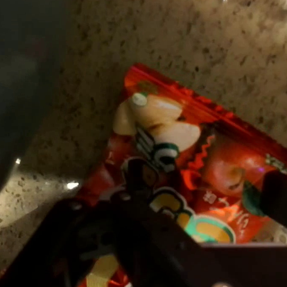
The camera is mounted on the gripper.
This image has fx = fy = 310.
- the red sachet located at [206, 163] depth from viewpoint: 5.4 inches.
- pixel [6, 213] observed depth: 8.0 inches.
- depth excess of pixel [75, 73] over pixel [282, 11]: 1.3 inches.
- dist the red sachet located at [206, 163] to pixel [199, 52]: 2.2 inches.
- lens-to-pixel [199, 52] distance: 6.0 inches.
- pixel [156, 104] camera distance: 5.4 inches.
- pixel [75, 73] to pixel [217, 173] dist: 3.7 inches.
